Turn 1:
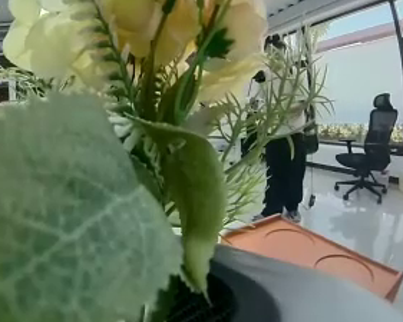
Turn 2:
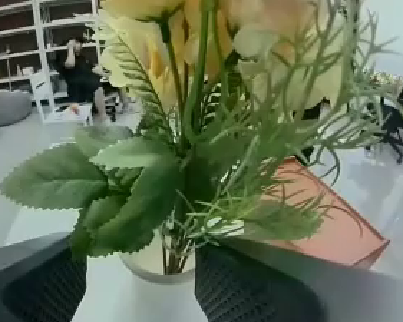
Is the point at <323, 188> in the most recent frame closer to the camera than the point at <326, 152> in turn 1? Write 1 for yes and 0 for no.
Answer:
1
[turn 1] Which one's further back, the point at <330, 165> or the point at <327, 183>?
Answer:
the point at <330, 165>
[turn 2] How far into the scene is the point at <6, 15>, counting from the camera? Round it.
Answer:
2.2 m
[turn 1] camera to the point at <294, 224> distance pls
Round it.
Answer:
0.4 m
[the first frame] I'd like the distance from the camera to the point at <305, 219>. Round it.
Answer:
2.1 m
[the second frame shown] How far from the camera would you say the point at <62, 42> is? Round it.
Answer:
3.0 m
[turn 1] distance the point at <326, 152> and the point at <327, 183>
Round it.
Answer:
0.8 m
